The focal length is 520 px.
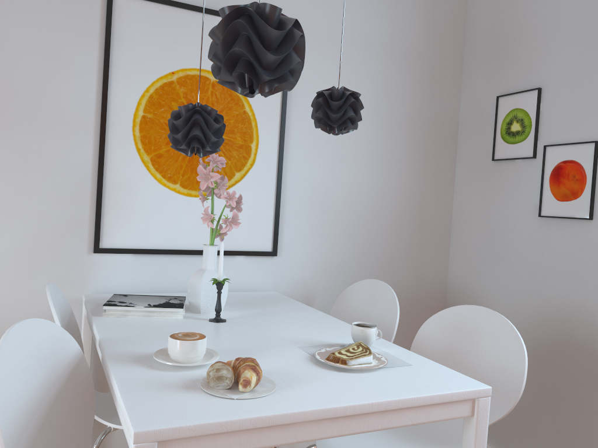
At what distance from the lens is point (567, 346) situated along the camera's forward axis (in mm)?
2188

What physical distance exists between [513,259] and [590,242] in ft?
1.29

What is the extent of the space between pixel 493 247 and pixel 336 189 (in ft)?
2.75

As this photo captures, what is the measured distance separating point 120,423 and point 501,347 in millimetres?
1237

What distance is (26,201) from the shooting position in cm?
196

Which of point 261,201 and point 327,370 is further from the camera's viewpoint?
point 261,201

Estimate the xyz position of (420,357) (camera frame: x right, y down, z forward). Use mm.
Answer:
(381, 390, 1442)

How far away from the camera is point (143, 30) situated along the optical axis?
6.88 feet

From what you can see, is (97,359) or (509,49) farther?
(509,49)

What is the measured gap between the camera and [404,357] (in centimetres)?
143

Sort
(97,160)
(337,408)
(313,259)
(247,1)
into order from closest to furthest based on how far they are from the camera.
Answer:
(337,408), (97,160), (247,1), (313,259)

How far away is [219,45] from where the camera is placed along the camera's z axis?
1503mm

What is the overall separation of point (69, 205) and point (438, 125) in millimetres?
1880

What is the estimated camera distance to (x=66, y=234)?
2.02 meters

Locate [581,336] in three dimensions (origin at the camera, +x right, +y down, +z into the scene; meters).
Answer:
(1.23, 0.49, 2.14)

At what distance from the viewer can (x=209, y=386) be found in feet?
3.63

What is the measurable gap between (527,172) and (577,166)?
0.85 ft

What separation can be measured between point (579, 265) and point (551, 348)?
39 centimetres

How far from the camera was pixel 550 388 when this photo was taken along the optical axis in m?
2.25

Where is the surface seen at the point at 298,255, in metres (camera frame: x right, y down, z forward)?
(0.07, 0.18, 2.46)

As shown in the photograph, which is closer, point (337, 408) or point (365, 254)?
point (337, 408)

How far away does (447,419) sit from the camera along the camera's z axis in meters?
1.19

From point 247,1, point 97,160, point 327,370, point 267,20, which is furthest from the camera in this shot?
point 247,1
